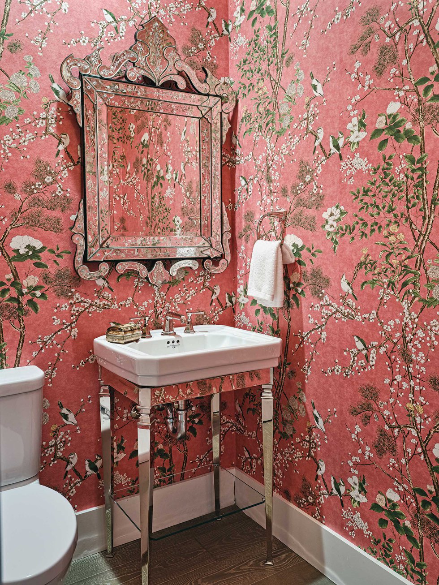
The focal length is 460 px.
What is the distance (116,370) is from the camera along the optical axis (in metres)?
1.76

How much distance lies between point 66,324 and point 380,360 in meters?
1.22

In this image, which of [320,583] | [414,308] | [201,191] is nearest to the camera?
[414,308]

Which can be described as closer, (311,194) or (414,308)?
(414,308)

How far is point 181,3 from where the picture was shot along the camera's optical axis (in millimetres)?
2082

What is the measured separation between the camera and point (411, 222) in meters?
1.43

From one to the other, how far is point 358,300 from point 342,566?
1.02 m

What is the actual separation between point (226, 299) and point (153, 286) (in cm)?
41

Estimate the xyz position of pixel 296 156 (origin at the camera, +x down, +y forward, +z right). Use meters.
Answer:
(-0.55, 1.88, 0.31)

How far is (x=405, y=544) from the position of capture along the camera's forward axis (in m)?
1.51

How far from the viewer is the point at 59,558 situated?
1189mm

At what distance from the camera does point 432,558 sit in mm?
1424

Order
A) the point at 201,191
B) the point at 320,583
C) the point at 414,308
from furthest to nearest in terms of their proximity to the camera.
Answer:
the point at 201,191
the point at 320,583
the point at 414,308

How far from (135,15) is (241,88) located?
0.56 m

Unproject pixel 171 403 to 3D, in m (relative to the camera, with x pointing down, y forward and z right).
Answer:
(0.49, 2.03, -0.21)

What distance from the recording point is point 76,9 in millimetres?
1835

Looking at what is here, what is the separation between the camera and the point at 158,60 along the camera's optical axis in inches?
78.5

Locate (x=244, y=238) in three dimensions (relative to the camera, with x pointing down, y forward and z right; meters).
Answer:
(-0.26, 2.25, 0.12)

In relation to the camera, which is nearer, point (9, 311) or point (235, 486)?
point (9, 311)

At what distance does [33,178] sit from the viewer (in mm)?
1790

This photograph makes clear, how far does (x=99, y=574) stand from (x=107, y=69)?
2.03 m

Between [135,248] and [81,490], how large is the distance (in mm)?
1059
